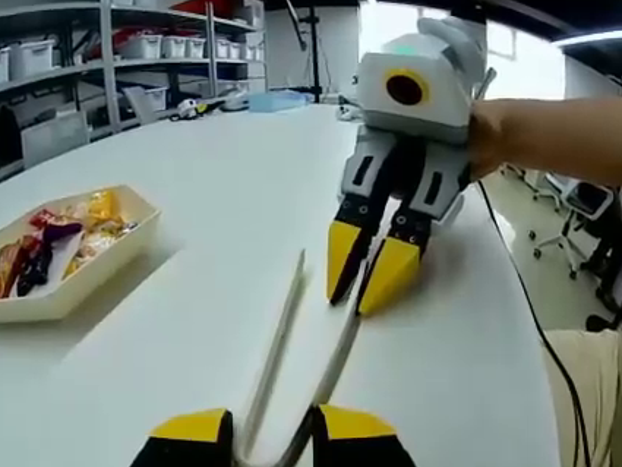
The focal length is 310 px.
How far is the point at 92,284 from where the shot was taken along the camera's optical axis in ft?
0.541

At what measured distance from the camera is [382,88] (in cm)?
17.0

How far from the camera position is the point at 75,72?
5.026 ft

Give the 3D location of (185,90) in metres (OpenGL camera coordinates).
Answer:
(-1.453, 1.805, -3.264)

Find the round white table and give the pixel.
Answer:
(13, 420)

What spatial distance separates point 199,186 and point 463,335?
33.7 centimetres

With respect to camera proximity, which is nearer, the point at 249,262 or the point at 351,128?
the point at 249,262

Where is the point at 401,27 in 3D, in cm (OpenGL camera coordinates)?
(167.9, 359.2, -431.7)

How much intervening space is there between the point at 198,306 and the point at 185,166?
359 millimetres

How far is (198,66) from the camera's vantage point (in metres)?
3.155

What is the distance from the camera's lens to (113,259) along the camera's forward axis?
181mm

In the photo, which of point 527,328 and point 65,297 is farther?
point 527,328

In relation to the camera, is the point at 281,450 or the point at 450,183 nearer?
the point at 281,450

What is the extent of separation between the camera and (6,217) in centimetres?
32.1

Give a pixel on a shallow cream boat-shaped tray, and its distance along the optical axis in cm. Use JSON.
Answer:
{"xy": [63, 302], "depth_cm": 13.8}

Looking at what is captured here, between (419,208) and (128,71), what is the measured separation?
320.5cm

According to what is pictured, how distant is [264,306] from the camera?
179 millimetres

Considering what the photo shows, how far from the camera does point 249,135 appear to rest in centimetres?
71.6

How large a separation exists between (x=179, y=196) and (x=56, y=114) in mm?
2401
